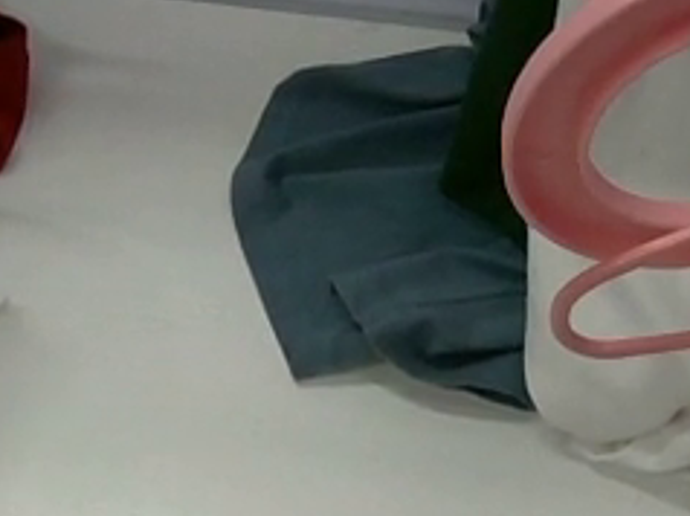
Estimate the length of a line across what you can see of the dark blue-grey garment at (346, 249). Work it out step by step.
True span ≈ 12.4 cm
Opposite edges: (251, 265), (491, 226)
Span in pixels = √((491 − 251)² + (265 − 226)²) = 243 px
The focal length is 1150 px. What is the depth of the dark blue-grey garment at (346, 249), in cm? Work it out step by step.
Depth = focal length × true span / span in pixels = 1150 × 12.4 / 243 = 58.7 cm
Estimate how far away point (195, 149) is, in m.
0.650
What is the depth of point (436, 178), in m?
0.593
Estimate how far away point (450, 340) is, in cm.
52.4
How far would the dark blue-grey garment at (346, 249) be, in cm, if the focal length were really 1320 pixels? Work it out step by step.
Depth = focal length × true span / span in pixels = 1320 × 12.4 / 243 = 67.4 cm
